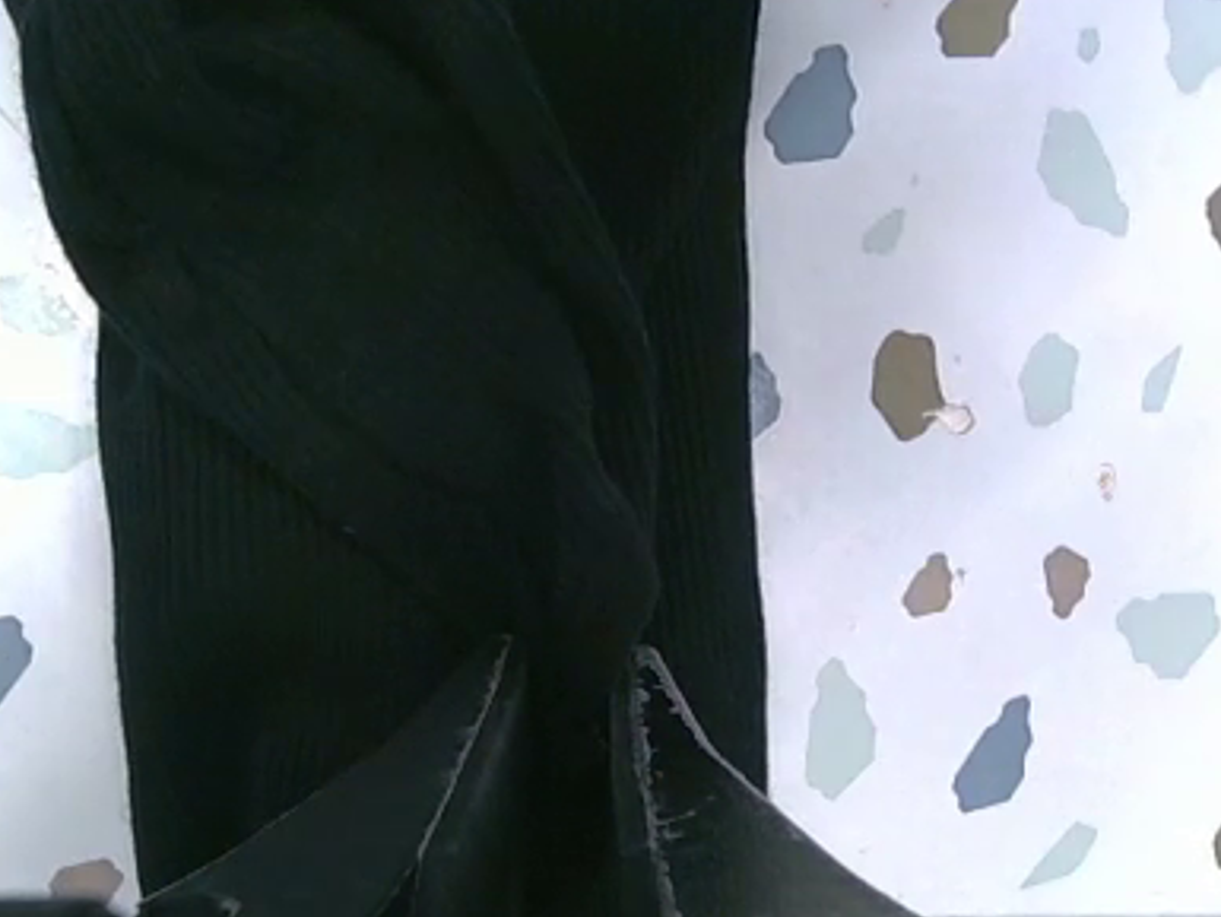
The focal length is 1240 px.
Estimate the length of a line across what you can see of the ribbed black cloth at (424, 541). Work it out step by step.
Physical span ≈ 8.1 cm
Edges: (115, 544), (752, 538)
Span in the image = √((752 - 115)² + (544 - 538)²) = 637 px
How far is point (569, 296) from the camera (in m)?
0.145
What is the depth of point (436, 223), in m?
0.139
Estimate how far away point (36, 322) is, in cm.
14.9
